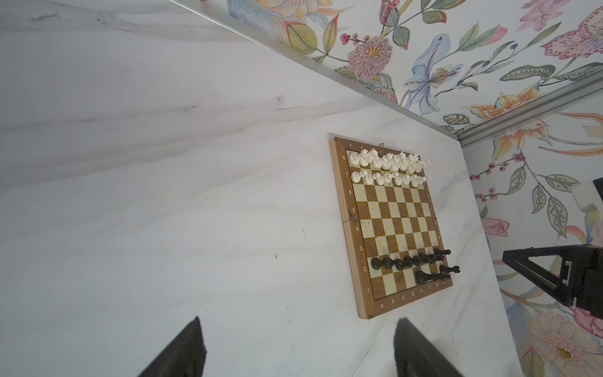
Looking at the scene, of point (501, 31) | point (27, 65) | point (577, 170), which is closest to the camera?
point (27, 65)

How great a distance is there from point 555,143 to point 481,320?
0.447 m

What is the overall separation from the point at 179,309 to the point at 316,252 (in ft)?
0.538

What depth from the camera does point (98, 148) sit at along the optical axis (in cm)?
21.7

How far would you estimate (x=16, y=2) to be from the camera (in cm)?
21.3

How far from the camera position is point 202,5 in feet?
1.122

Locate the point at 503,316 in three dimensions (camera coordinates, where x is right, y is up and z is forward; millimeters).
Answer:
(464, -276, 578)

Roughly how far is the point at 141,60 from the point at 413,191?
0.445m

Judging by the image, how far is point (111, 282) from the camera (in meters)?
0.197

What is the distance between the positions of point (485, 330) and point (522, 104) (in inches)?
20.86

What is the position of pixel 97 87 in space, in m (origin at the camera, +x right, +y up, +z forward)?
(-0.186, 0.086, 0.229)

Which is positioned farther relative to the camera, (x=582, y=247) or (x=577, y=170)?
(x=577, y=170)

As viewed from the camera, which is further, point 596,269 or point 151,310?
point 596,269

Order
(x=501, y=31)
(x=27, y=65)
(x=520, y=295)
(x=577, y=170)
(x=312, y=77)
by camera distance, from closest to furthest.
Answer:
(x=27, y=65) < (x=312, y=77) < (x=501, y=31) < (x=577, y=170) < (x=520, y=295)

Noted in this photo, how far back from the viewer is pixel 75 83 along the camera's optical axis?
220mm

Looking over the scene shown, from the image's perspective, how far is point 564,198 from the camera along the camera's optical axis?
592 millimetres

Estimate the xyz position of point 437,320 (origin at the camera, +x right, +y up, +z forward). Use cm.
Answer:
(23.2, -21.0, 42.8)

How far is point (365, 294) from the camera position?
0.328m

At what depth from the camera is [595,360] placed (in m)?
0.527

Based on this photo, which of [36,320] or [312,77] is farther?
[312,77]

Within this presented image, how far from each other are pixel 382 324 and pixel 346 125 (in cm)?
29.2

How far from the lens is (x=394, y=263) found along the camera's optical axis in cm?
35.9

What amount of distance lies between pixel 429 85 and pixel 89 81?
61.3 centimetres
